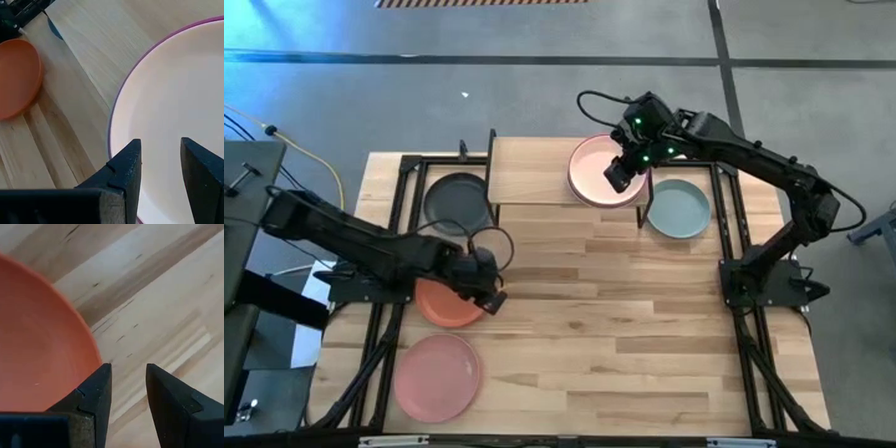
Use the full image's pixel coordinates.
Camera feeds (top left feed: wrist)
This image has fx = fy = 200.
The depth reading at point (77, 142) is 41.7 cm.
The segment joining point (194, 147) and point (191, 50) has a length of 12.5 cm.
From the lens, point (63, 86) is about 46.8 cm away.
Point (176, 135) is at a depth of 17.6 cm.
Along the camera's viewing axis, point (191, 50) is 18.1 cm out.
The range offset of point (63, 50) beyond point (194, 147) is 40.8 cm.
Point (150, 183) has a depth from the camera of 17.1 cm.
